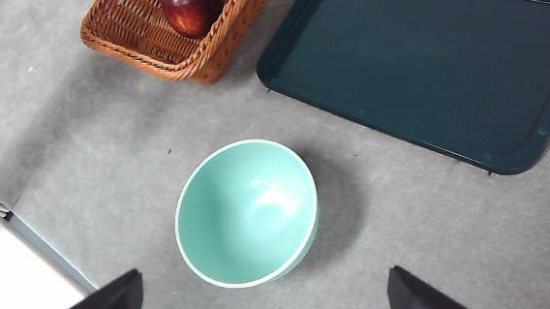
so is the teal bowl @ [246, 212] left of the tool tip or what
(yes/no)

Yes.

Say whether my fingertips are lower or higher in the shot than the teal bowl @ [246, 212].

Lower.

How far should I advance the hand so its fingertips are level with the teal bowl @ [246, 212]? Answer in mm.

252 millimeters.

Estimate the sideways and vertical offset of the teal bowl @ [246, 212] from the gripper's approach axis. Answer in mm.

Left: 18 millimeters and down: 101 millimeters.

